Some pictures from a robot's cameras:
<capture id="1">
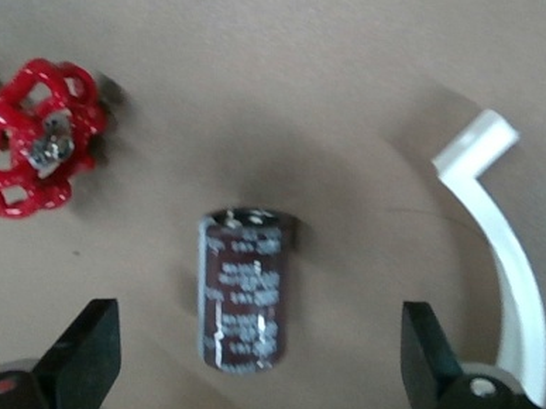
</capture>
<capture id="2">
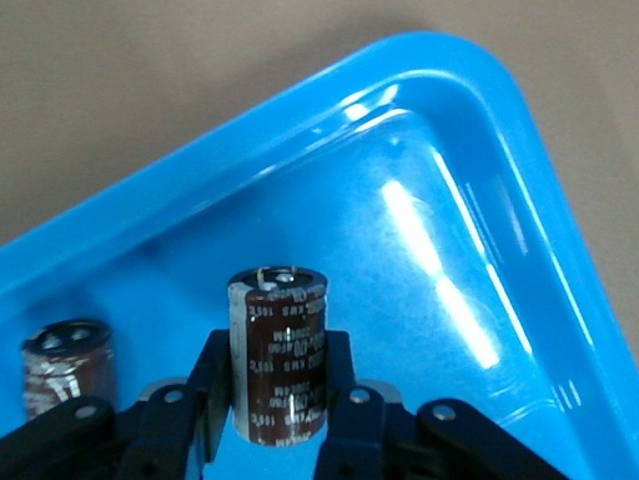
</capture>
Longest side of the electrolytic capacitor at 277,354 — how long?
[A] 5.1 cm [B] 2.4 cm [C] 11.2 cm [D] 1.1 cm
A
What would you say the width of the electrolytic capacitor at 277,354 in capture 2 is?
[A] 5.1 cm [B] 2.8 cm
B
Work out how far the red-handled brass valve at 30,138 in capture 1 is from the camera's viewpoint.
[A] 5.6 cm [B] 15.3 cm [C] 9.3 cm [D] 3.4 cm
B
